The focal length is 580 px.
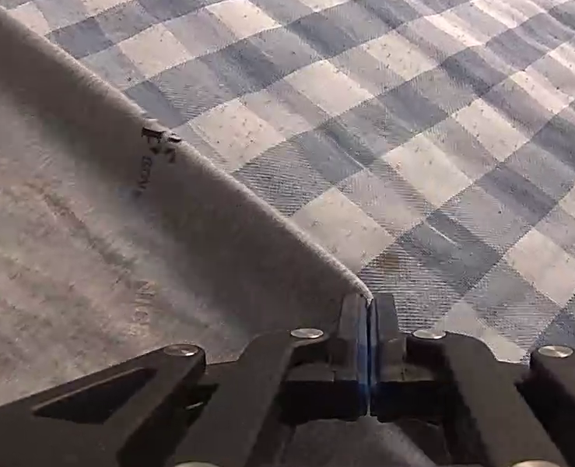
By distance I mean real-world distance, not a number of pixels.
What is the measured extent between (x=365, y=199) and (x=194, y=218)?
0.083m

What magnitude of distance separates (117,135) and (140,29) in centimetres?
11.3

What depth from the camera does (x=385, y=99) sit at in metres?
0.266

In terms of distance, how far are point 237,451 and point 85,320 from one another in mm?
114

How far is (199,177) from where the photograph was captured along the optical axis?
172 millimetres

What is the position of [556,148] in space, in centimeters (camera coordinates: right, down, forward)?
(13.2, -4.1, 26.4)

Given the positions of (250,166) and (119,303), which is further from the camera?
(250,166)

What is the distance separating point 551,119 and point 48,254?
244 millimetres

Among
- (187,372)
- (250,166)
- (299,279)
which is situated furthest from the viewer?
(250,166)

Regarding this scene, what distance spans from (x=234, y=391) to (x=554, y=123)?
255mm

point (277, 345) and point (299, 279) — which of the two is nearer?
point (277, 345)

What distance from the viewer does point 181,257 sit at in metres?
0.173

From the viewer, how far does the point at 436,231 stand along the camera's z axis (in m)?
0.226

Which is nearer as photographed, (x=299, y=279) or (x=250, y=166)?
(x=299, y=279)

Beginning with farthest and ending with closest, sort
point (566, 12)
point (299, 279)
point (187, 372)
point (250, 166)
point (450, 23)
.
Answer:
point (566, 12), point (450, 23), point (250, 166), point (299, 279), point (187, 372)

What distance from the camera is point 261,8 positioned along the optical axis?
0.295m

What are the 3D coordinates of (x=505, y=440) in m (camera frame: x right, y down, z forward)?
(0.025, 0.025, 0.063)

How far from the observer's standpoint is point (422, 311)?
0.671 feet

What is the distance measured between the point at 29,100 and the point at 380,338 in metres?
0.157

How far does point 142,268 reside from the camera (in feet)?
0.570

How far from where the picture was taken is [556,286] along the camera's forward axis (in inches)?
8.53

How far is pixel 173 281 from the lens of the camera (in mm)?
171

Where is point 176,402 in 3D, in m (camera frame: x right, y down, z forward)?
(-0.016, 0.024, 0.080)
